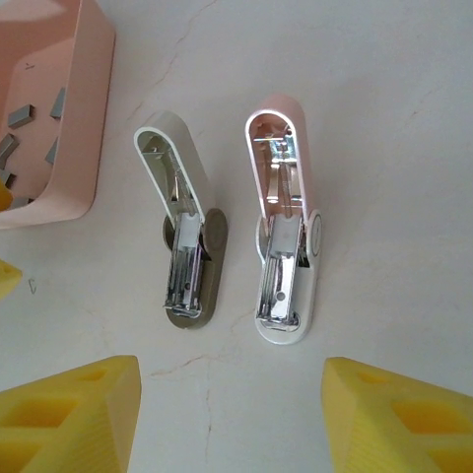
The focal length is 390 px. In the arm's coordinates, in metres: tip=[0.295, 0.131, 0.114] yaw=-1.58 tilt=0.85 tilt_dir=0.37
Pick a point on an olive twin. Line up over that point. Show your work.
Olive twin: pixel (186, 258)
Spot straight below the gripper: (314, 367)
Error right in the image ≈ -0.060 m
Error up in the image ≈ 0.054 m
Image right, in the arm's axes = (cos(yaw), sin(yaw)) = (cos(-1.58), sin(-1.58)) = (-0.009, -1.000)
Image up, in the arm's axes = (-sin(yaw), cos(yaw)) = (1.000, -0.009)
Move = error right × image right + error up × image up = -0.060 × (-0.009, -1.000) + 0.054 × (1.000, -0.009) = (0.055, 0.060) m
Target = tip + move = (0.295, 0.131) + (0.055, 0.060) = (0.350, 0.191) m
Distance to move = √(0.055² + 0.060²) = 0.081 m
Lined up already (within 0.02 m)? 0.081 ≥ 0.02, so no
